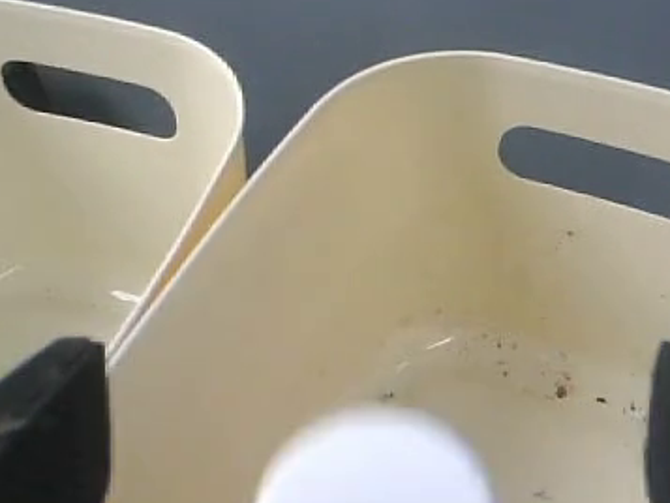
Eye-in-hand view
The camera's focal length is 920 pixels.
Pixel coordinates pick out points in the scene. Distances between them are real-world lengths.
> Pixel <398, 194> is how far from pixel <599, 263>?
7.9 centimetres
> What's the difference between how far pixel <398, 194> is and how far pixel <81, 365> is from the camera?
22.0 centimetres
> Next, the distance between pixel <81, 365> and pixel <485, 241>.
26.0 centimetres
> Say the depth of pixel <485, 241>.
35.5 centimetres
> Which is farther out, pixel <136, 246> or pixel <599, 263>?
pixel <136, 246>
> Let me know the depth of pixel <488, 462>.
35.8 centimetres
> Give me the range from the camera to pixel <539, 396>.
37.1 centimetres
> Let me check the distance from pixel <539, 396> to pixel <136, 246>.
18.0 centimetres
